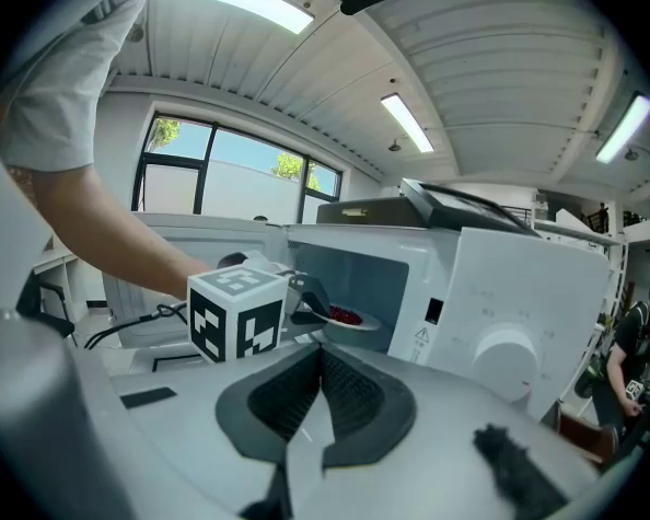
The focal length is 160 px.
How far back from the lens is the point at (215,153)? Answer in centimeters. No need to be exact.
183 cm.
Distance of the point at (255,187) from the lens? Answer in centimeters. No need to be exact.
230 cm.
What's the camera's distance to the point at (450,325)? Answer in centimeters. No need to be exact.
9 cm.
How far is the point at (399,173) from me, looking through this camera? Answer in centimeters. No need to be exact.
318 cm.
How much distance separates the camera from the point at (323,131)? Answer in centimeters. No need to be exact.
232 cm.
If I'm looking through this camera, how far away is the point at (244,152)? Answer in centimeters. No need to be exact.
207 cm.
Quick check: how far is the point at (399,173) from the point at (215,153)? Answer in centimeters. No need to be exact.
346 cm.
